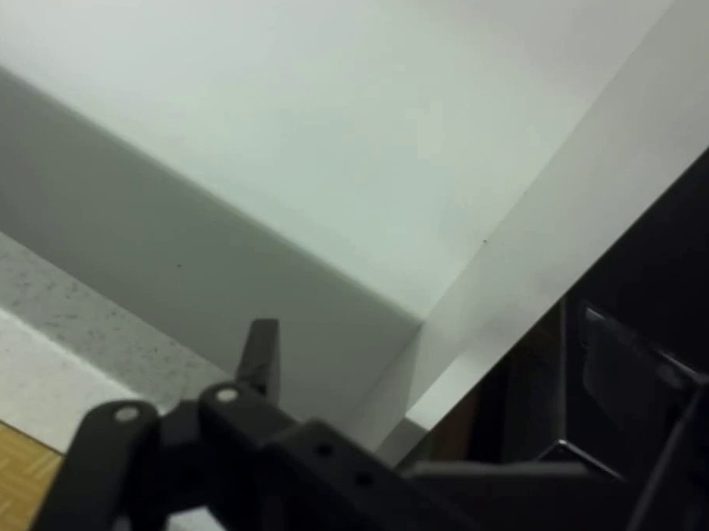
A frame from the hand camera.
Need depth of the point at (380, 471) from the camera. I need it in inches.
3.5
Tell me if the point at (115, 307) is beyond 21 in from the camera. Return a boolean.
false
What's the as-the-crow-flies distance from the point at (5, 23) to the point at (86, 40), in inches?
2.1
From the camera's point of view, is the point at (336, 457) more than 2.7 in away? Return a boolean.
true
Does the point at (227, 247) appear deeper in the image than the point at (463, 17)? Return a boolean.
true
